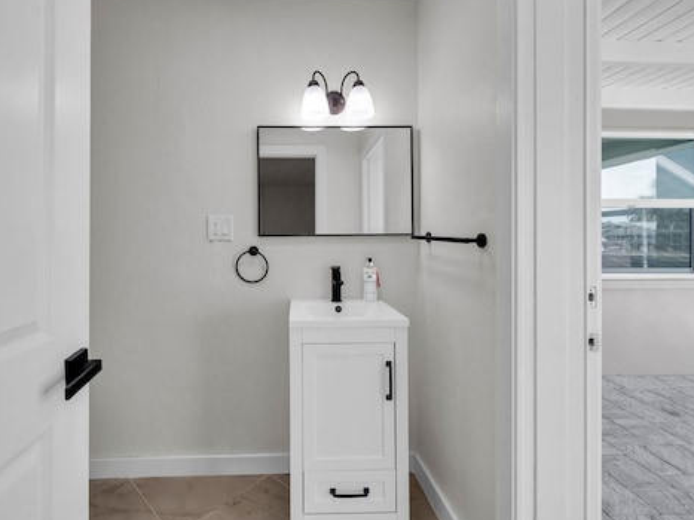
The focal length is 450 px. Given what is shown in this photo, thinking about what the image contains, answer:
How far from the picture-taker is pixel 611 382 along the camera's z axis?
3884 millimetres

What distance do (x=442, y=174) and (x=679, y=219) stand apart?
11.1 ft

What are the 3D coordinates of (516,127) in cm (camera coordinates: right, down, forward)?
(46, -37, 128)

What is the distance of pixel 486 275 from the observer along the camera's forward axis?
1.50 meters

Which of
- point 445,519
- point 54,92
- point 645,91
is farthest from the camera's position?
point 645,91

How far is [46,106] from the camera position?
2.27ft

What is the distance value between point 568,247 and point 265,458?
5.49 feet

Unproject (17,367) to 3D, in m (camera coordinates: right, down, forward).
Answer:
(-0.48, 0.16, 0.61)

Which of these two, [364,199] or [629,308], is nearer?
[364,199]

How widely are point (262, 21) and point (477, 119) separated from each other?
1239mm

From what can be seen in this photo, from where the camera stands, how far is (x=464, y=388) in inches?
66.8

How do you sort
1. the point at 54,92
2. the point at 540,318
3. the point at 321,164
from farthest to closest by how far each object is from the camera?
the point at 321,164, the point at 540,318, the point at 54,92

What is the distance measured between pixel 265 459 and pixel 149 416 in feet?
1.97

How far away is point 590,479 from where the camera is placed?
1319 millimetres

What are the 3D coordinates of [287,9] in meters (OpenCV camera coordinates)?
(-0.30, -1.22, 2.15)

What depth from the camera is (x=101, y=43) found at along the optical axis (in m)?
2.00

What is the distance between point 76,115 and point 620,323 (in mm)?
4407

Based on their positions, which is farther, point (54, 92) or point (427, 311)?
point (427, 311)

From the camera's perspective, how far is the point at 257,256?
2157mm

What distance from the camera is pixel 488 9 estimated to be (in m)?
1.45

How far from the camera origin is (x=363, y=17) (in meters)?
2.20

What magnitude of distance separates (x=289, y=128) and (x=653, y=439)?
270 centimetres

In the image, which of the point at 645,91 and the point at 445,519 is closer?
the point at 445,519
